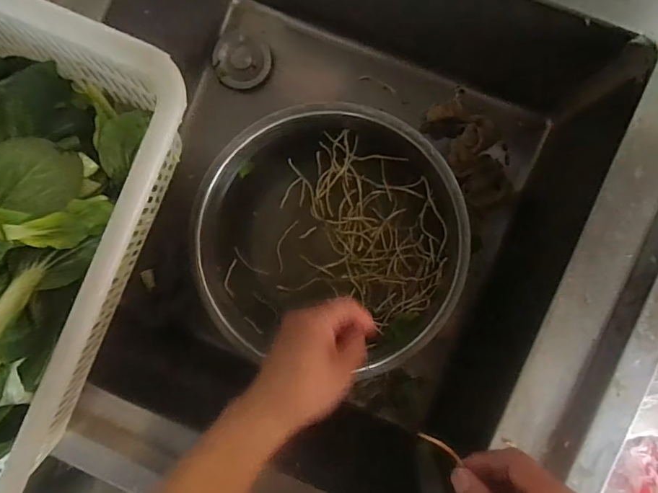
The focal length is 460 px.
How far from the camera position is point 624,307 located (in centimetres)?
40.5

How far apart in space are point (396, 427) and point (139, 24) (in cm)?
61.6

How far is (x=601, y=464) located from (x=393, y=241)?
1.032 ft

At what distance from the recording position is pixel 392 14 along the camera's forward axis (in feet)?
2.107

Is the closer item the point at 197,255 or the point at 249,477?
the point at 249,477

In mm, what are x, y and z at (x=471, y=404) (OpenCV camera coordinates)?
(196, 218, 633)

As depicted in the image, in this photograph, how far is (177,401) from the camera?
0.528 m

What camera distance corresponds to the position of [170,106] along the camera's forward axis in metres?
0.320

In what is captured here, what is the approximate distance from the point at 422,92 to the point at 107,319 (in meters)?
0.518

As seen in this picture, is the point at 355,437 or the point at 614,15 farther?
the point at 355,437

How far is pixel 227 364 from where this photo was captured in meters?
0.594

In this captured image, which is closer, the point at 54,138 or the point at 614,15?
the point at 54,138

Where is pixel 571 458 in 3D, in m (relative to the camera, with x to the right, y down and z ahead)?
(0.213, 0.186, 0.403)

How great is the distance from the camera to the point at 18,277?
0.345m

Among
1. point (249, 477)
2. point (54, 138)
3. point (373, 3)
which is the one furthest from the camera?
point (373, 3)

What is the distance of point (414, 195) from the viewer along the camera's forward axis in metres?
0.590

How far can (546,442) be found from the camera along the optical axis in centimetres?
40.6

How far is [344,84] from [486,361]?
45.4 cm

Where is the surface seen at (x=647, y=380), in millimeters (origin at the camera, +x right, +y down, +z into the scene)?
(275, 116, 395)

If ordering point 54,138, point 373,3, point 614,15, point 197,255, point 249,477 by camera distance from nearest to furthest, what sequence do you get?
point 249,477 → point 54,138 → point 614,15 → point 197,255 → point 373,3

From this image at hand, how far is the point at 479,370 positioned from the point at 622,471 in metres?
0.199

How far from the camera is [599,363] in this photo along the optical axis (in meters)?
0.407

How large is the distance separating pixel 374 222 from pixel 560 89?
0.284m
